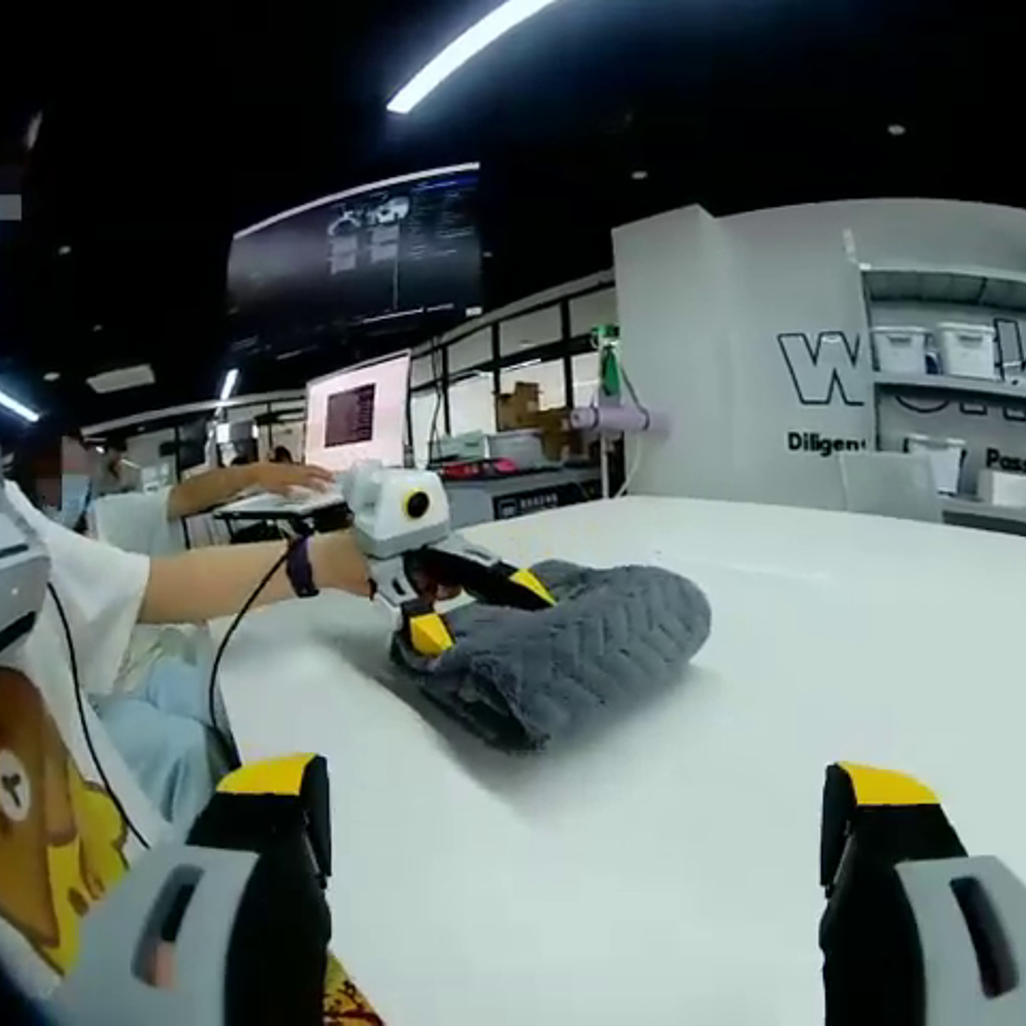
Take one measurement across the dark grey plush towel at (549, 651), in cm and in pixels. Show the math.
Physical size ≈ 18.6 cm
Edge pixels: (440, 706), (688, 582)
Size in pixels = √((688 − 440)² + (706 − 582)²) = 277 px
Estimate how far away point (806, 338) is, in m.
2.081
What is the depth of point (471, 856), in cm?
15.6
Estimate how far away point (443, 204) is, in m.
0.625
